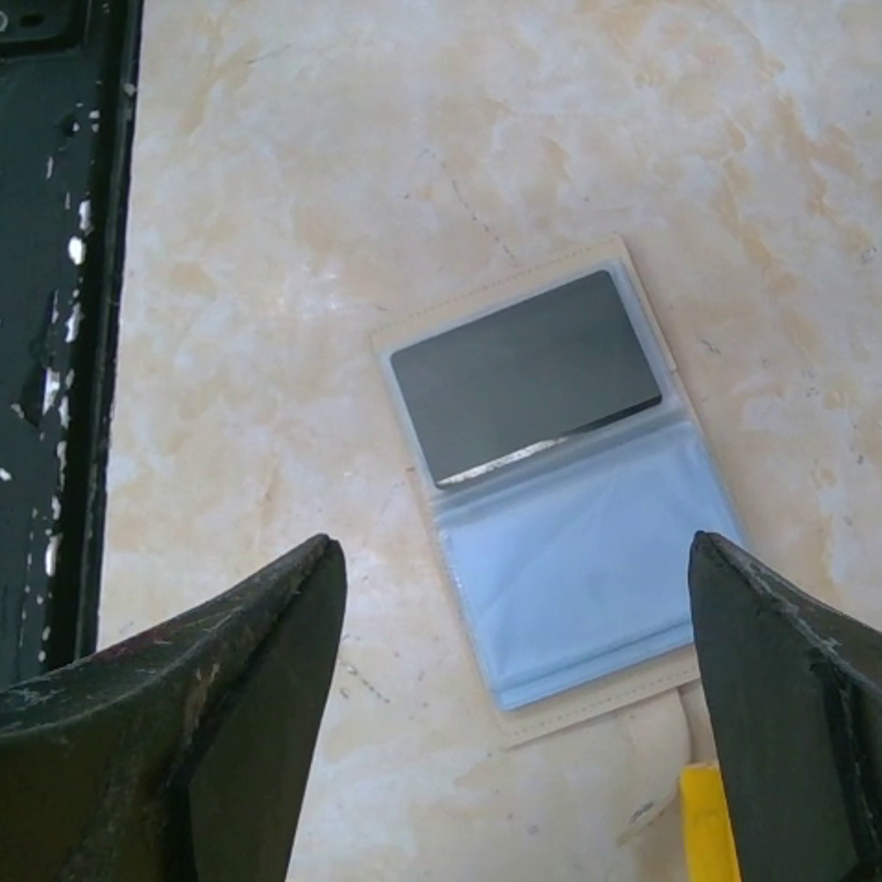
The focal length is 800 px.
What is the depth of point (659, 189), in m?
0.307
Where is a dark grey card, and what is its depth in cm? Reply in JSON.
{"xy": [533, 374], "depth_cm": 28.5}
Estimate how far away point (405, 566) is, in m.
0.283
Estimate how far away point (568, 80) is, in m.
0.323
